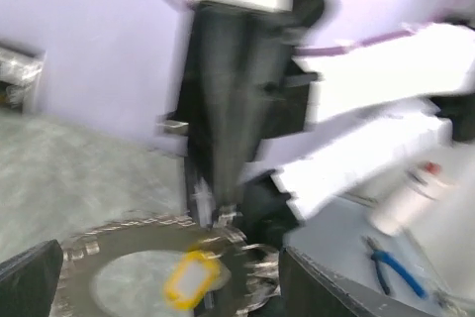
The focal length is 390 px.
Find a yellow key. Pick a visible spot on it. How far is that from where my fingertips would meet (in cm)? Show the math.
Where the fingertips would meet: at (167, 252), depth ≈ 14.9 cm
Yellow key: at (192, 278), depth ≈ 23.8 cm
Ahead = object depth - fingertip depth = 23.8 - 14.9 = 8.9 cm
Right of the fingertips ≈ 1.2 cm
Down from the fingertips ≈ 2.7 cm
Total distance = √(ahead² + right² + down²) = √(8.9² + 1.2² + 2.7²) = 9.4 cm
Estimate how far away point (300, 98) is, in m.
0.351
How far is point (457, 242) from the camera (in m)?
1.112
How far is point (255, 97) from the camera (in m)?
0.231
